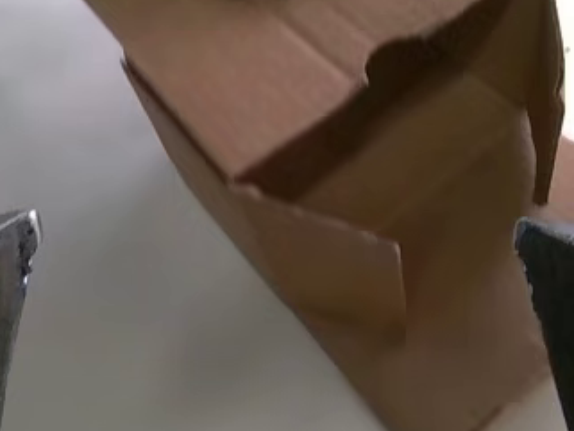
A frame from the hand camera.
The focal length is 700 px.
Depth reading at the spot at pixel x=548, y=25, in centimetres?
I'd estimate 20.3 cm.
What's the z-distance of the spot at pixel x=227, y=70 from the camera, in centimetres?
About 19.0 cm from the camera.
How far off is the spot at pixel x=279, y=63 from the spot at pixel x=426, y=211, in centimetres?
8.2 cm or so.
